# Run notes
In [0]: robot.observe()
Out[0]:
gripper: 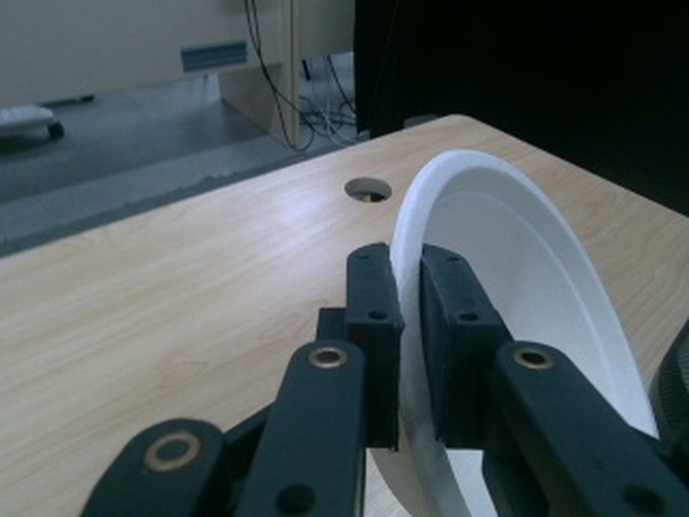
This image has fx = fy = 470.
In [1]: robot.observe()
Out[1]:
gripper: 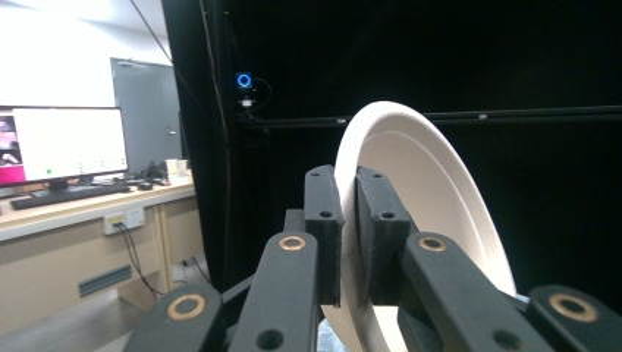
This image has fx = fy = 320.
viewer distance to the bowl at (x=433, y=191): 210 millimeters.
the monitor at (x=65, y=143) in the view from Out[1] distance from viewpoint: 1542 millimeters.
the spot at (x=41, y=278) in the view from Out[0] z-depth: 361 millimeters.
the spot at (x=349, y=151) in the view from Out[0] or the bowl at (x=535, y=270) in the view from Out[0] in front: The bowl at (x=535, y=270) in the view from Out[0].
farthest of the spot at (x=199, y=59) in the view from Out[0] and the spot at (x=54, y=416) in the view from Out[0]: The spot at (x=199, y=59) in the view from Out[0].
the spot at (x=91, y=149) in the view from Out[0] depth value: 1711 millimeters.
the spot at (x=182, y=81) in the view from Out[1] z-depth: 1325 millimeters.
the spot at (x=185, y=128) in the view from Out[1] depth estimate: 1388 millimeters.
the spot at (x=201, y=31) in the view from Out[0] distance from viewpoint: 1384 millimeters.
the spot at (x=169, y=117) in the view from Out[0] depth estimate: 1963 millimeters.
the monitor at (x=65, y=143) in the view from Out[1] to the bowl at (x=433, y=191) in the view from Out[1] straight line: 1858 millimeters.
